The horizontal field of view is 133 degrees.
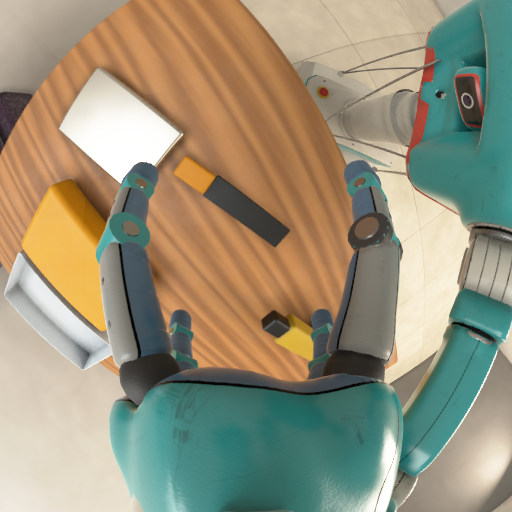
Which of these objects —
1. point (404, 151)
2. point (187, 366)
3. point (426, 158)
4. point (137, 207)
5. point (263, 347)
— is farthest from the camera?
point (404, 151)

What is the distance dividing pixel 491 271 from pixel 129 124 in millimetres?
477

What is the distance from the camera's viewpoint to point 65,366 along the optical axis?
85.9 cm

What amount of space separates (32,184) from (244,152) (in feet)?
1.198

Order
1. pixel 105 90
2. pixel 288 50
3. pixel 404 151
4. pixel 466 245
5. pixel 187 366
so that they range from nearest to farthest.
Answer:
1. pixel 187 366
2. pixel 105 90
3. pixel 288 50
4. pixel 404 151
5. pixel 466 245

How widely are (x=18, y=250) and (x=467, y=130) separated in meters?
0.886

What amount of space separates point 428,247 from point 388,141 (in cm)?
119.4

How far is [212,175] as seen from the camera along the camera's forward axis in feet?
0.863

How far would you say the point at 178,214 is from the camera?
0.290 m

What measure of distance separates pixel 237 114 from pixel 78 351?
1.941 ft

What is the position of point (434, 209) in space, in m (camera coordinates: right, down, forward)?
(1.219, -0.318, 1.143)

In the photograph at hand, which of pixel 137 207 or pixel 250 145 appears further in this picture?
pixel 250 145

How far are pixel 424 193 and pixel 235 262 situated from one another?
0.372 m

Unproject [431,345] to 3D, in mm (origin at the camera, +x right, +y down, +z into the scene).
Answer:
(2251, 1148, 2045)

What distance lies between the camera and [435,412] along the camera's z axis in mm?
138

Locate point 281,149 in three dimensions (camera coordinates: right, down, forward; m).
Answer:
(0.033, -0.139, 0.265)

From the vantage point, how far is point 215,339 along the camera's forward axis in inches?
16.14

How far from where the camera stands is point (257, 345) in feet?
1.414

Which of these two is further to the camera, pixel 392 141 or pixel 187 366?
pixel 392 141

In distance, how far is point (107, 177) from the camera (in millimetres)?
249

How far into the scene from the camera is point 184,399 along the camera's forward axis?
27 mm

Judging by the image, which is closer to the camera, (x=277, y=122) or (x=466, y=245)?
(x=277, y=122)

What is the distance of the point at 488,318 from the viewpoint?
5.52 inches
